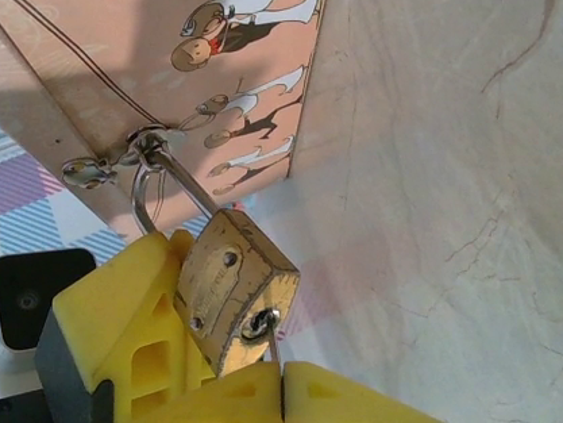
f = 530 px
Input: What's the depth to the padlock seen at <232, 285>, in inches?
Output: Approximately 4.8 inches.
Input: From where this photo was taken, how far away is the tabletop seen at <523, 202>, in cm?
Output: Approximately 9.2 centimeters.
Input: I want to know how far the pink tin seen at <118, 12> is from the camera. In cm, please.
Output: Approximately 11.5 centimeters.
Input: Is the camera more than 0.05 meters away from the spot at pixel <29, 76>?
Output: Yes.
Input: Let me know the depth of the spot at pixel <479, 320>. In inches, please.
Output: Approximately 5.0 inches.
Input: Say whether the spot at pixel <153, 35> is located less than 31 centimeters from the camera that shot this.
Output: Yes.
